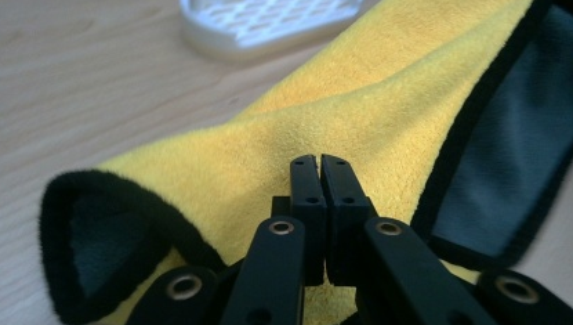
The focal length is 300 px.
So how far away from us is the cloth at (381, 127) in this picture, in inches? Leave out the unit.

5.1

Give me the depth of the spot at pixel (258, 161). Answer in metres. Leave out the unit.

0.120

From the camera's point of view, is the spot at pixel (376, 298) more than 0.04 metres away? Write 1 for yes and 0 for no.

1

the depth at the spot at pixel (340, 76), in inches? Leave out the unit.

6.7

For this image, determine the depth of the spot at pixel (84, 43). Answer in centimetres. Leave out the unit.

20.1

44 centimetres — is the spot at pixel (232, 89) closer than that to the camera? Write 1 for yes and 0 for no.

1

